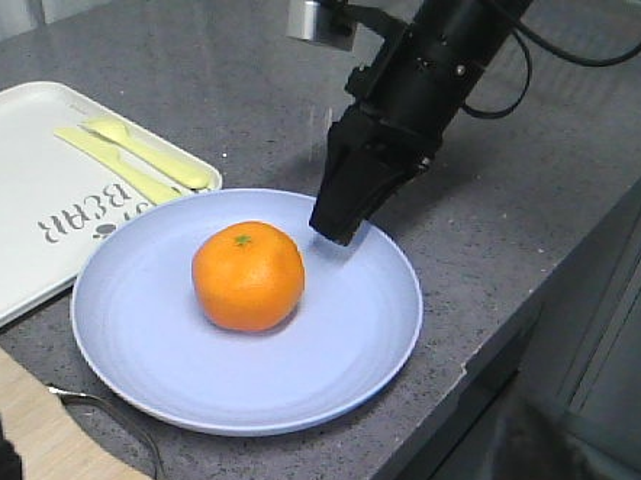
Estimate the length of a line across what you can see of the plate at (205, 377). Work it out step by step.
Real size: about 22.0 cm
Edge pixels: (71, 312), (421, 312)
Apparent size = 421 - 71 = 350 px
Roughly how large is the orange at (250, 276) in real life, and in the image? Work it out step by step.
Real size: about 7.1 cm
Edge pixels: (199, 302), (299, 252)
Apparent size = sqrt((299 - 199)^2 + (302 - 252)^2) = 112 px
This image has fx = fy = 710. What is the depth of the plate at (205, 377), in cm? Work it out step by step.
Distance = focal length * real size / apparent size = 710 * 22.0 / 350 = 44.6 cm
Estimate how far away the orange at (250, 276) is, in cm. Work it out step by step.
Distance = focal length * real size / apparent size = 710 * 7.1 / 112 = 45.0 cm
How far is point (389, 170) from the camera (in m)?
0.455
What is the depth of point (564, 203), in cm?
58.4
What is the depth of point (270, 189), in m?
0.597
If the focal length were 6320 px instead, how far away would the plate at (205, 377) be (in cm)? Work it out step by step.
Distance = focal length * real size / apparent size = 6320 * 22.0 / 350 = 397.3 cm
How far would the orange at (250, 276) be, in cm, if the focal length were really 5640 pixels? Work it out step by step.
Distance = focal length * real size / apparent size = 5640 * 7.1 / 112 = 357.5 cm
